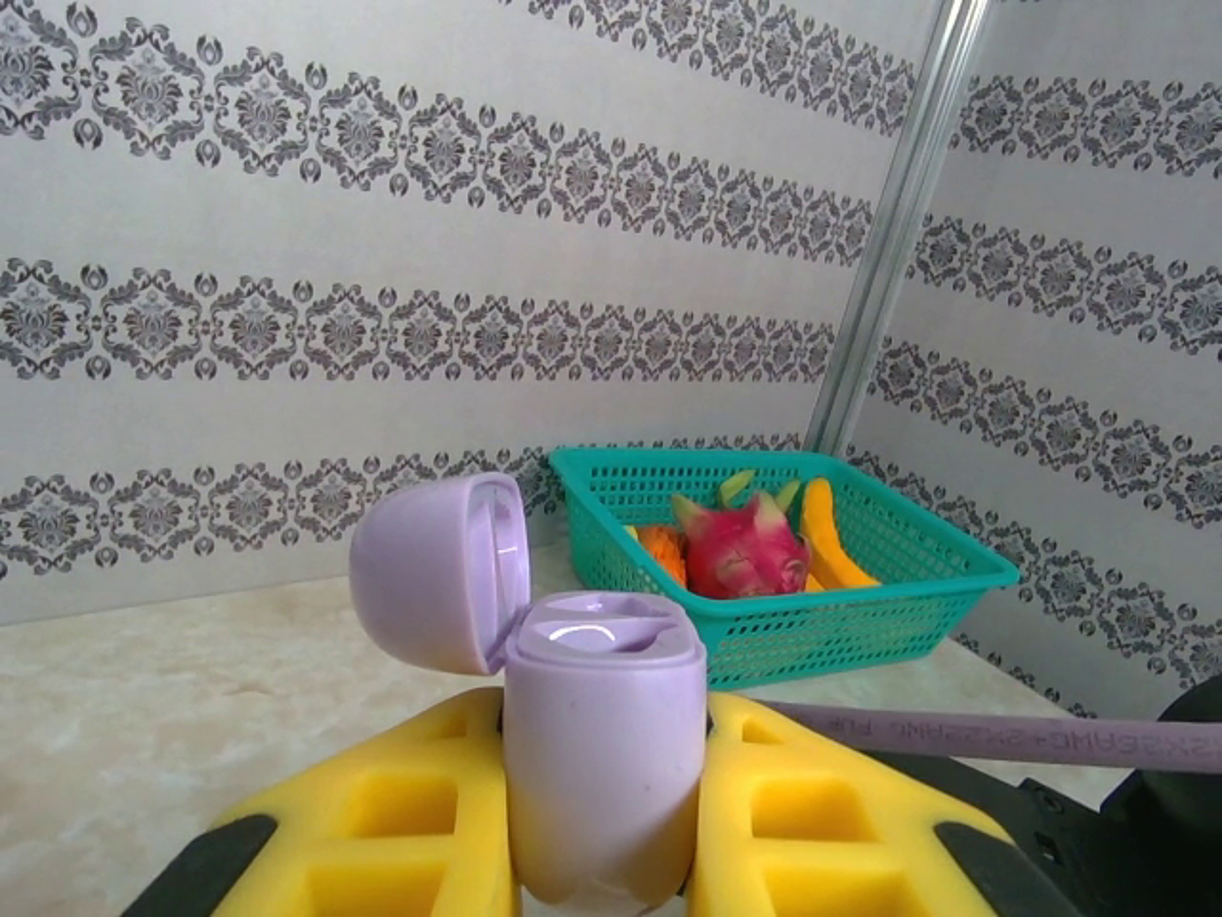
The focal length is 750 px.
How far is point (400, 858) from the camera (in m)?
0.061
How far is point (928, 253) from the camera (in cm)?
79.7
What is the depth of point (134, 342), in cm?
46.4
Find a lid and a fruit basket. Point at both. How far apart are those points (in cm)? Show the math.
Lid: pixel (440, 558), depth ≈ 7.6 cm
Fruit basket: pixel (902, 621), depth ≈ 60.4 cm
Gap in the image plane ≈ 28.6 cm
Depth gap = 60.4 - 7.6 = 52.8 cm
Straight-line distance = sqrt(gap in the image plane^2 + depth gap^2) = sqrt(28.6^2 + 52.8^2) = 60.0 cm
